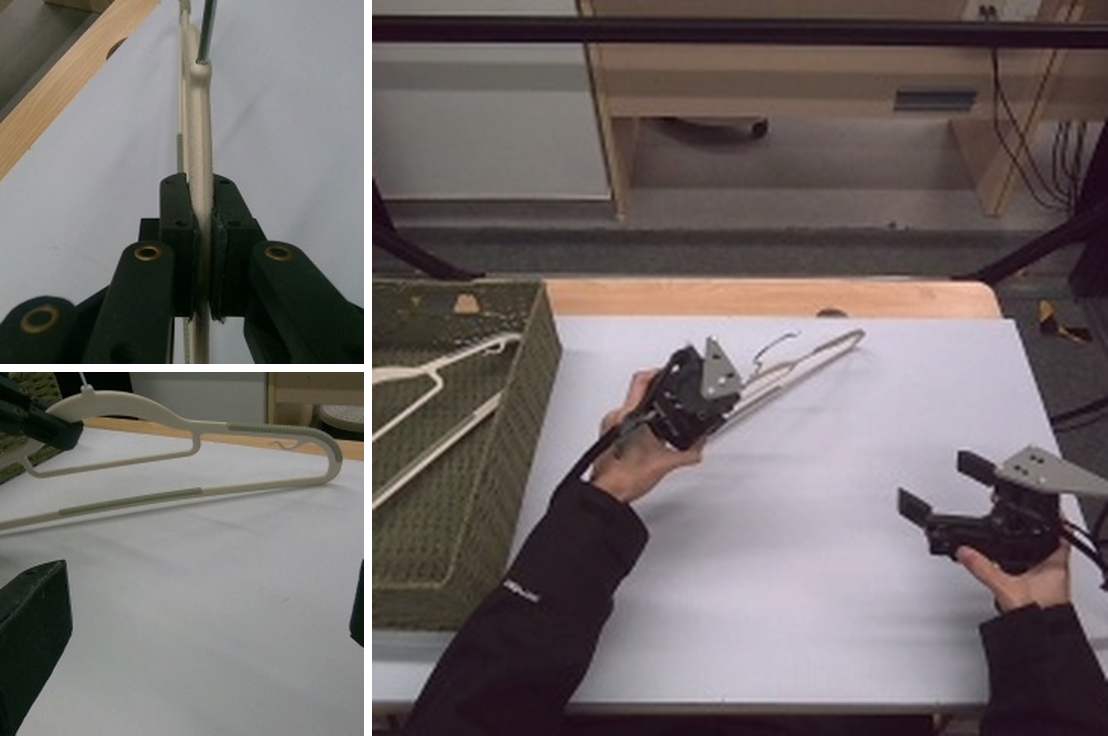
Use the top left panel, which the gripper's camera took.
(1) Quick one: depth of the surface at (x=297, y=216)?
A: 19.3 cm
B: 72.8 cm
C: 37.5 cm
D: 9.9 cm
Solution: A
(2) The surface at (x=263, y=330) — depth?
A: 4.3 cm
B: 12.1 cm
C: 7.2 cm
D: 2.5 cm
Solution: C
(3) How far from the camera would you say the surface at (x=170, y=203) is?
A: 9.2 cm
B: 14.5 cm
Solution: A
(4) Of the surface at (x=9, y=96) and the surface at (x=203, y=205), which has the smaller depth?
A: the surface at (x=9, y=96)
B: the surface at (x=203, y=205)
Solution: B
